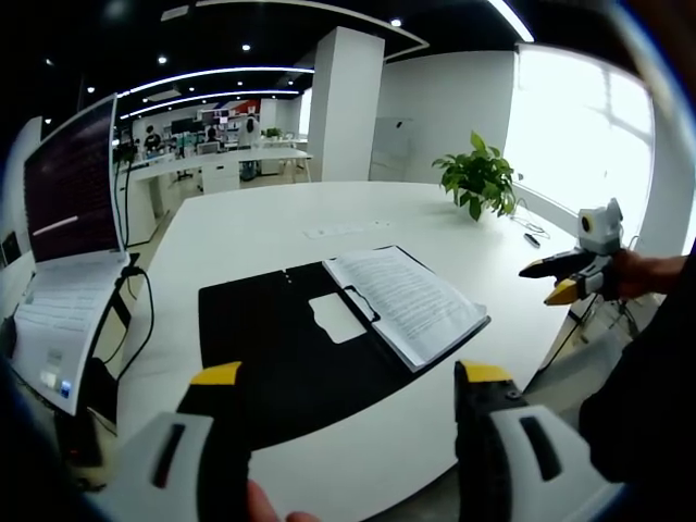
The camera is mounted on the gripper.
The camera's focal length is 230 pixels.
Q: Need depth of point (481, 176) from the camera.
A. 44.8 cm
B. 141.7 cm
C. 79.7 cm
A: C.
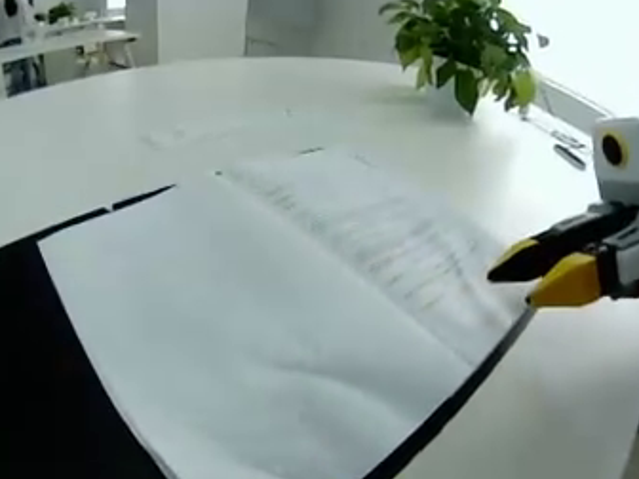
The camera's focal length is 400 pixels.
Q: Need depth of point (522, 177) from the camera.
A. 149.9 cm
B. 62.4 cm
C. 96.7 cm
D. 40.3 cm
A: B.
